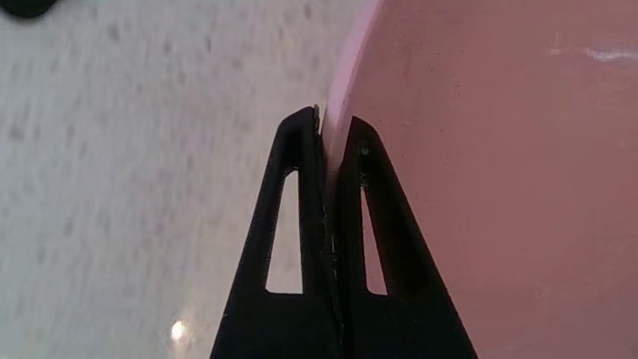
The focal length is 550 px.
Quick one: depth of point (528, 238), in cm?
19.7 centimeters.
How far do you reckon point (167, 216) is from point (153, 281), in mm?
26 millimeters.
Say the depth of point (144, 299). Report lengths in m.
0.190 meters.
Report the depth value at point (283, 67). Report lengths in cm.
17.0 centimeters.
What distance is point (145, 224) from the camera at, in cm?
17.9 centimeters.
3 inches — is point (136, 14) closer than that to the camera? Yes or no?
No.
